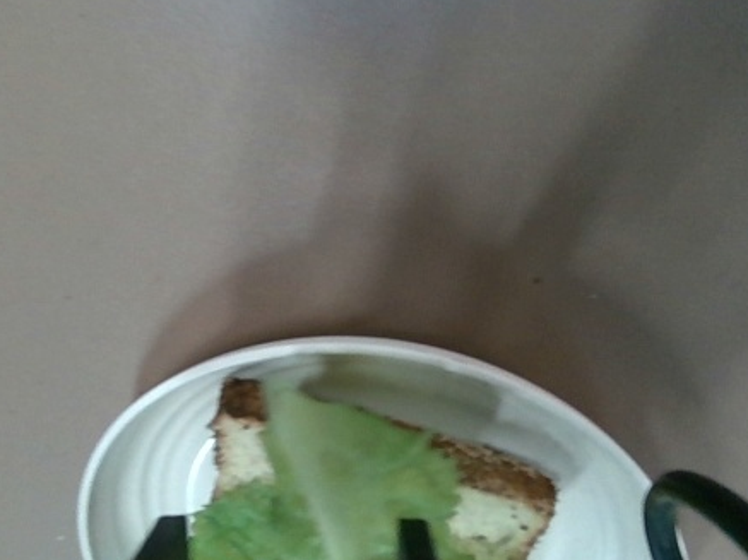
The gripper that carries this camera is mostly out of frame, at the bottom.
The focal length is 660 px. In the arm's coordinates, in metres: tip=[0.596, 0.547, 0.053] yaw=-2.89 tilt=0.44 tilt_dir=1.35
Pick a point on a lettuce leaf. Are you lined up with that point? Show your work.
Lettuce leaf: at (295, 554)
Going straight down, the gripper lands at: (316, 491)
Error right in the image ~ -0.005 m
Error up in the image ~ -0.020 m
Image right, in the arm's axes = (cos(yaw), sin(yaw)) = (cos(-2.89), sin(-2.89)) = (-0.969, -0.249)
Image up, in the arm's axes = (-sin(yaw), cos(yaw)) = (0.249, -0.969)
Move = error right * image right + error up * image up = -0.005 * (-0.969, -0.249) + (-0.020) * (0.249, -0.969) = (0.000, 0.021) m
Goal = tip + move = (0.596, 0.547) + (0.000, 0.021) = (0.596, 0.568) m
Length of the move = sqrt(0.000**2 + 0.021**2) = 0.021 m
Lined up (within 0.02 m)? 0.021 >= 0.02, so no
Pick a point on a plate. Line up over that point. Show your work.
Plate: at (151, 464)
Going straight down, the gripper lands at: (316, 491)
Error right in the image ~ -0.060 m
Error up in the image ~ -0.018 m (measured parallel to the ground, though from here the point appears above the landing spot)
Image right, in the arm's axes = (cos(yaw), sin(yaw)) = (cos(-2.89), sin(-2.89)) = (-0.969, -0.249)
Image up, in the arm's axes = (-sin(yaw), cos(yaw)) = (0.249, -0.969)
Move = error right * image right + error up * image up = -0.060 * (-0.969, -0.249) + (-0.018) * (0.249, -0.969) = (0.054, 0.032) m
Goal = tip + move = (0.596, 0.547) + (0.054, 0.032) = (0.650, 0.579) m
Length of the move = sqrt(0.054**2 + 0.032**2) = 0.063 m
Lined up to begin with (within 0.02 m)? 0.063 >= 0.02, so no
